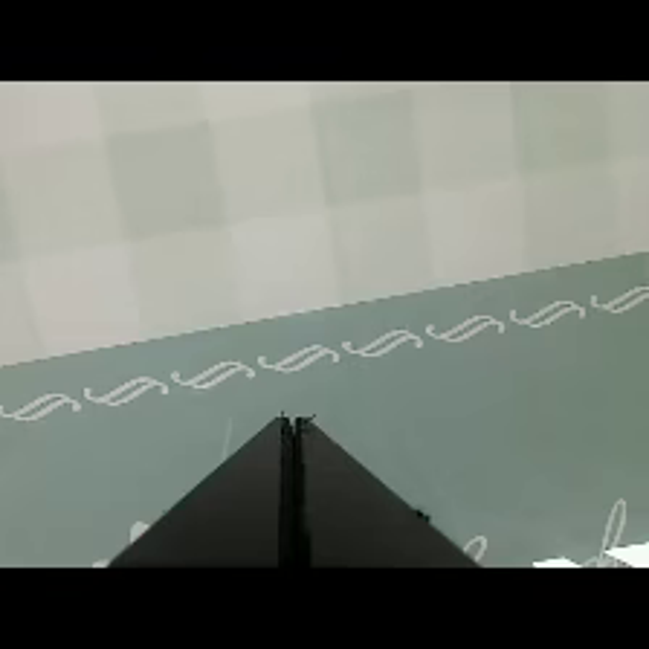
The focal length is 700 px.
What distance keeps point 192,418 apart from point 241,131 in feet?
0.377

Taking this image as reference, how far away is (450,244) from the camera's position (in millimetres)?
281

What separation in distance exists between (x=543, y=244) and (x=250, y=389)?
13.3 centimetres

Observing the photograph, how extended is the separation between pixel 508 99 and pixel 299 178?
3.47 inches

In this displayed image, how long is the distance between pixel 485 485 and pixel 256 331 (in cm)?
11.9

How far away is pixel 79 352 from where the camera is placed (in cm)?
27.4

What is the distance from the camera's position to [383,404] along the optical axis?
0.949 ft

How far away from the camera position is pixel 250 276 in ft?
0.904

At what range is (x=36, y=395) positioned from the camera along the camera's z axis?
275 millimetres

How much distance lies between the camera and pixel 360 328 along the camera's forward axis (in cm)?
28.3

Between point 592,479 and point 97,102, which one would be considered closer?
point 97,102

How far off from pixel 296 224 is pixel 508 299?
3.65 inches

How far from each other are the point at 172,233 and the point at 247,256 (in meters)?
0.030

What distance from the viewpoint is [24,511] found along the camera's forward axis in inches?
11.10

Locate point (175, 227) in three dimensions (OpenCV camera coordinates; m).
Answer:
(-0.049, -0.042, 0.270)

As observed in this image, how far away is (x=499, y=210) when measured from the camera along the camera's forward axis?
0.281 m

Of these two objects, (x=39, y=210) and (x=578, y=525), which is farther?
(x=578, y=525)

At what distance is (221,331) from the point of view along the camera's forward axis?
278 millimetres

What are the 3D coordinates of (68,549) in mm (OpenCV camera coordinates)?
(-96, 88, 286)

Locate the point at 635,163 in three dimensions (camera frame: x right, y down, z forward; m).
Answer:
(0.136, -0.070, 0.283)
